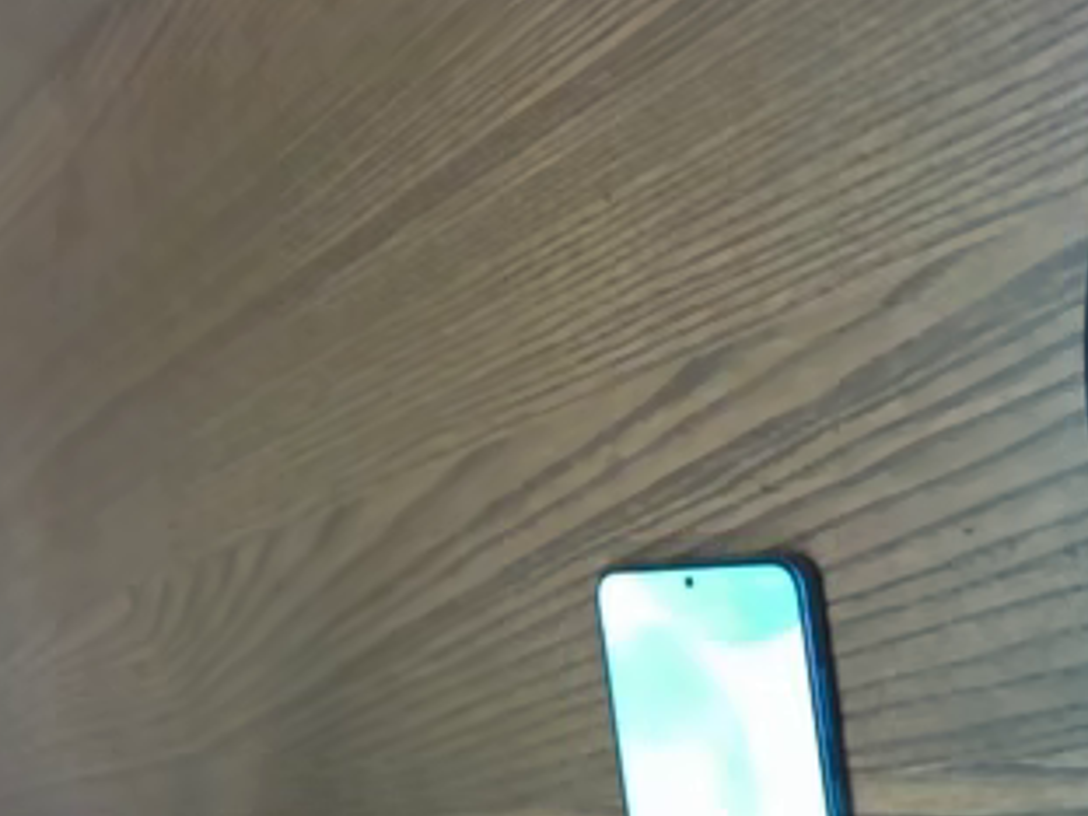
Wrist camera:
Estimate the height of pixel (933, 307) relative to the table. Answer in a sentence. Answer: Relative to the table, the height of pixel (933, 307) is 0.0 in.
